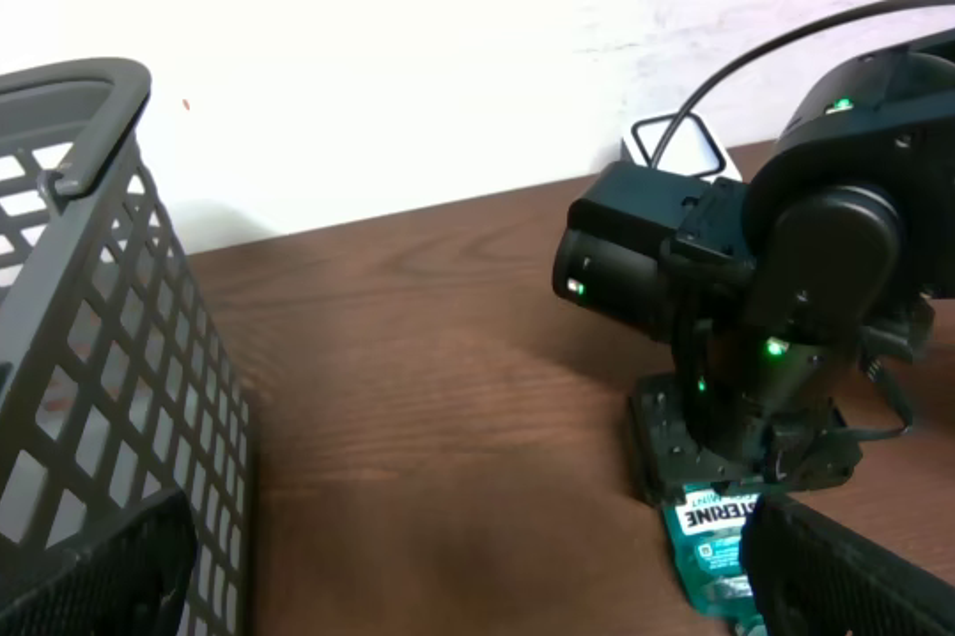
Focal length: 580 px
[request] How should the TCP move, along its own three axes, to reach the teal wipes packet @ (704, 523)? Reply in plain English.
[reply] Looks like 0.136 metres right, 0.173 metres down and 0.169 metres forward.
